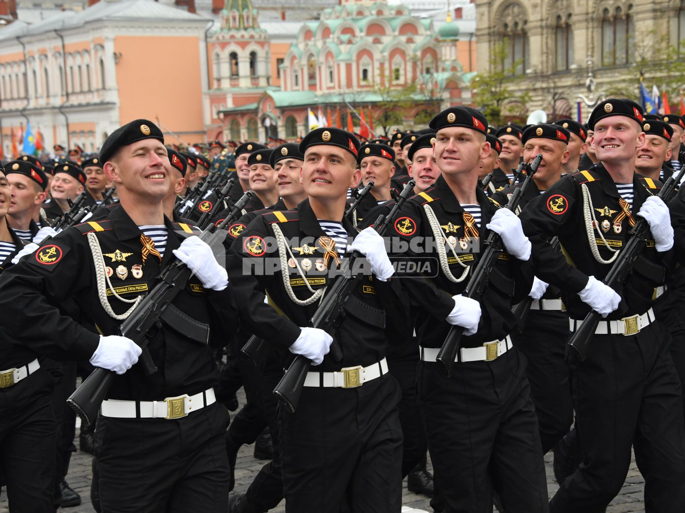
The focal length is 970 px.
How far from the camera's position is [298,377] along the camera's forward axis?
461 centimetres

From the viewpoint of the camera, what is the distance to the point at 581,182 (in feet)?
18.9

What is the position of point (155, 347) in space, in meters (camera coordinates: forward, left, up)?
(4.47, 0.86, -0.42)

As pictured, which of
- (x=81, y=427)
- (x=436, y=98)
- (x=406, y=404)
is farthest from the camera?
(x=436, y=98)

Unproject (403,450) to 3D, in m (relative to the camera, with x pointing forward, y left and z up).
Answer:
(6.36, -0.40, -1.27)

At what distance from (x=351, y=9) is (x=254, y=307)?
204 ft

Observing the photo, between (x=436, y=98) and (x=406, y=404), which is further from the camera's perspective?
(x=436, y=98)

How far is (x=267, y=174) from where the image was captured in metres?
8.79

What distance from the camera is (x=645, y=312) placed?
18.5 feet

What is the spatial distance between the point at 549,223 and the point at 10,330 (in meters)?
2.99

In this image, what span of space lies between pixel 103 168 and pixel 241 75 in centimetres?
6707

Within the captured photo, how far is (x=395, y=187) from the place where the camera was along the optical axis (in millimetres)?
10551

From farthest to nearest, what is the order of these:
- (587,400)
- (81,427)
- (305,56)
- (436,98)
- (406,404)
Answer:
(305,56) > (436,98) > (81,427) > (406,404) > (587,400)

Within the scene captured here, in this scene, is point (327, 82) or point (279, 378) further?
point (327, 82)

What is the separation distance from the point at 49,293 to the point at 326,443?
4.88 ft

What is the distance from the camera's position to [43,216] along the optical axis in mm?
9217

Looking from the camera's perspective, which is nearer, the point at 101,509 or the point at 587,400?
the point at 101,509

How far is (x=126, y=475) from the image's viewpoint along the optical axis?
14.3ft

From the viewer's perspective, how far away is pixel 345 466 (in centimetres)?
473

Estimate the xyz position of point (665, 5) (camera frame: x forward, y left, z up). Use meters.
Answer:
(44.39, -14.64, 11.38)

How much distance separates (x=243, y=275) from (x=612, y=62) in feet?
149

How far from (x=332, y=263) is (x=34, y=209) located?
3.38 meters

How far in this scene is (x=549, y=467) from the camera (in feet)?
23.8
